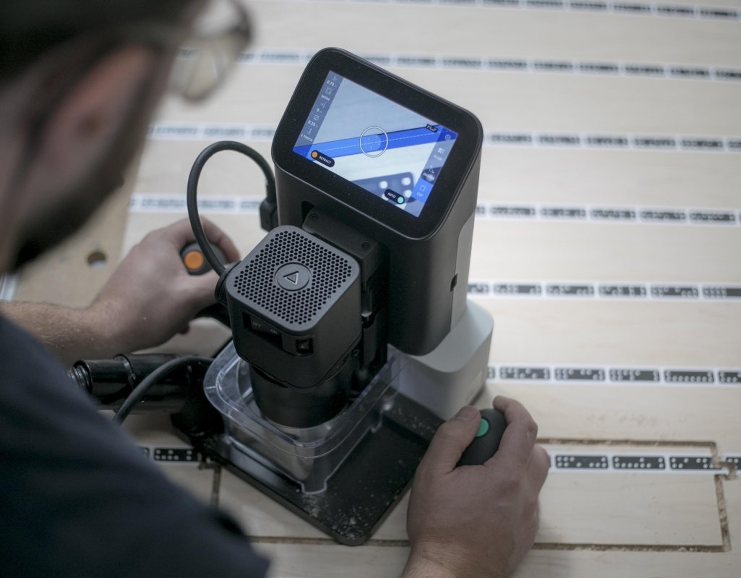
The true width of the screen bezel at (x=402, y=99) is 141 mm.
The physical length of the router touchscreen display at (x=375, y=143) comes to roughly 106 mm.
The screen bezel at (x=402, y=99) sits 994 mm from the camera.
